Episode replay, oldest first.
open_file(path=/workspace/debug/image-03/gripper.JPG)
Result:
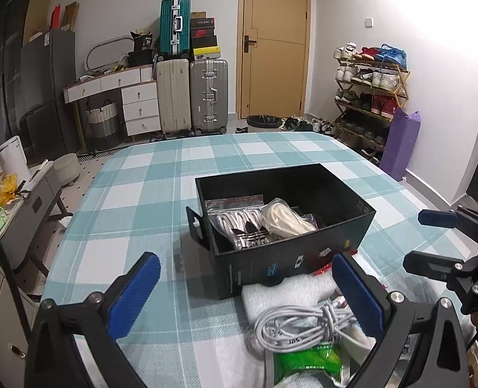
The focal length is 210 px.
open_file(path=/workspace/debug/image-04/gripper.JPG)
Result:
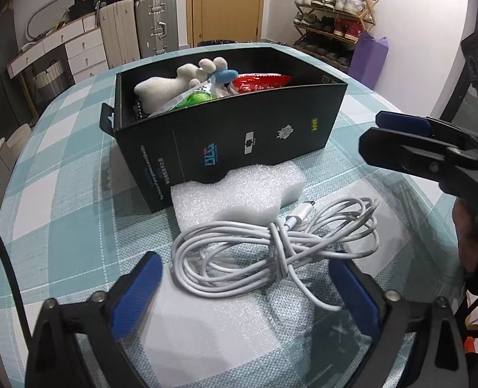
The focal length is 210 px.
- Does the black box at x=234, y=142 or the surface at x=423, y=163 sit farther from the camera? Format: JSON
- {"estimate": "black box at x=234, y=142"}
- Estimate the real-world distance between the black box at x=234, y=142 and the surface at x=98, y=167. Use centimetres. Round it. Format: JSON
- {"estimate_cm": 14}
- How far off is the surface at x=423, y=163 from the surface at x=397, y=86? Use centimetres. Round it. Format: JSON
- {"estimate_cm": 159}
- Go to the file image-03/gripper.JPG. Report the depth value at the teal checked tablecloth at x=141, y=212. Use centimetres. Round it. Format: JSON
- {"estimate_cm": 29}
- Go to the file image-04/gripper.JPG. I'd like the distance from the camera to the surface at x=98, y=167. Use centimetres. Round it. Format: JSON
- {"estimate_cm": 17}
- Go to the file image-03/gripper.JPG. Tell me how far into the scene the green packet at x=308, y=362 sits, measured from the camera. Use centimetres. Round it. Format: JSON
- {"estimate_cm": 11}
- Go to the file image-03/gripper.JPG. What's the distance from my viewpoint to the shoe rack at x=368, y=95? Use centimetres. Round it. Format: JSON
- {"estimate_cm": 132}
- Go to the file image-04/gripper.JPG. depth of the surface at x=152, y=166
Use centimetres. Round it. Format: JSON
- {"estimate_cm": 11}
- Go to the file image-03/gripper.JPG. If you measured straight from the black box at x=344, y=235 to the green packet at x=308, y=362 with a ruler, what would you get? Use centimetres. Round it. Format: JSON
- {"estimate_cm": 13}
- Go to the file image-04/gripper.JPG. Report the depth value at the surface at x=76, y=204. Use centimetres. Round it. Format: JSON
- {"estimate_cm": 14}
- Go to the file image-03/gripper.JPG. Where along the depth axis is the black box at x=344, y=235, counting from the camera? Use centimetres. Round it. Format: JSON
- {"estimate_cm": 19}
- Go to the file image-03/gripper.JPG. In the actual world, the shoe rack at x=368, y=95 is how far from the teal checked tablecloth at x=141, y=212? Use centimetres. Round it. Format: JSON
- {"estimate_cm": 181}
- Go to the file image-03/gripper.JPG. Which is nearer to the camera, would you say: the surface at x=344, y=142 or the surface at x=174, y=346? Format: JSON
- {"estimate": "surface at x=174, y=346"}
